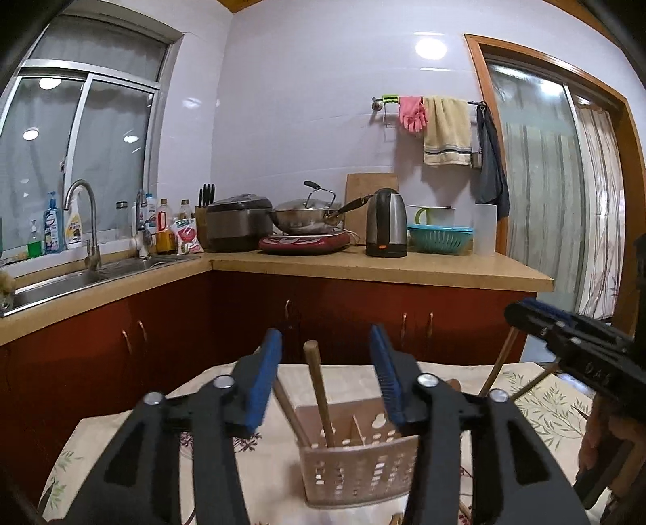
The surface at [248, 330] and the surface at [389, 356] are 84 cm apart.
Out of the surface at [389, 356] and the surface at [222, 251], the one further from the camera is the surface at [222, 251].
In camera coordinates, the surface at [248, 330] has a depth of 86 cm.
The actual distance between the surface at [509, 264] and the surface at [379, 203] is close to 52 cm.
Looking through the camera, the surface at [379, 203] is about 75 cm away.
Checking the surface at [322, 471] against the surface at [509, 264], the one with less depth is the surface at [322, 471].
